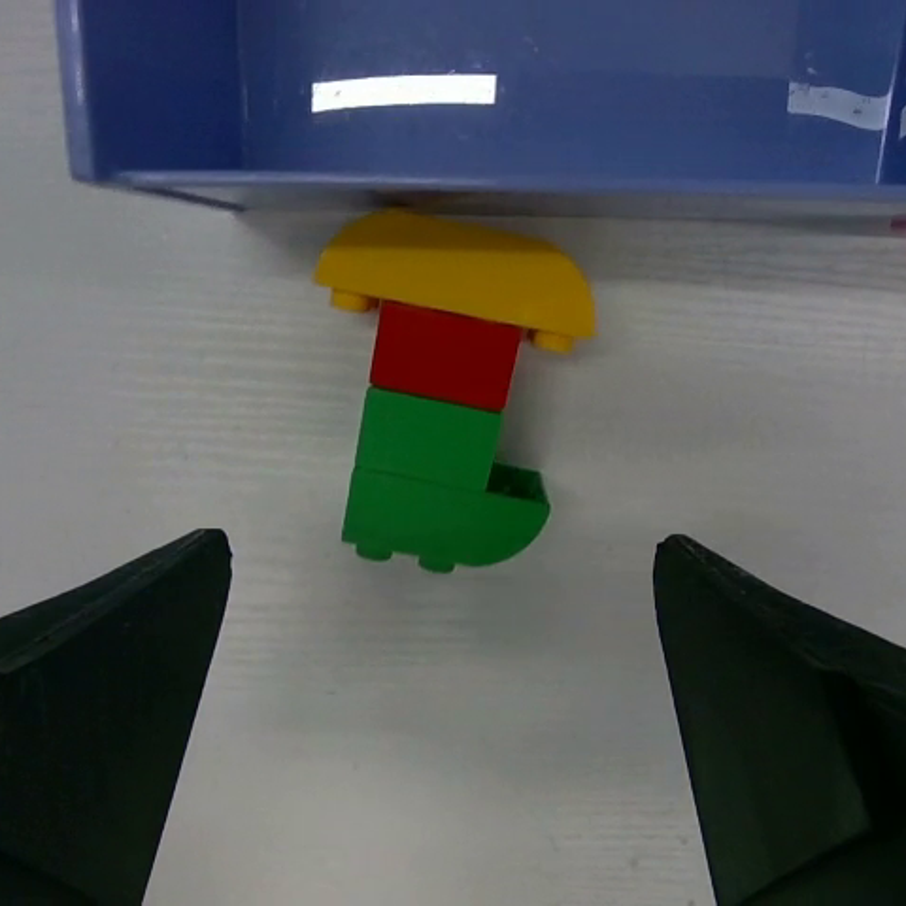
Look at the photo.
The approach-axis offset between the TCP and the blue tray at (569, 104) is 9.7 cm.
From the hand's current position, the blue tray at (569, 104) is to the right.
The off-center distance of the green brick at (421, 438) from the gripper centerline is 0.4 cm left.
The approach depth from the fingertips to the green brick at (421, 438) is about 2.9 cm.
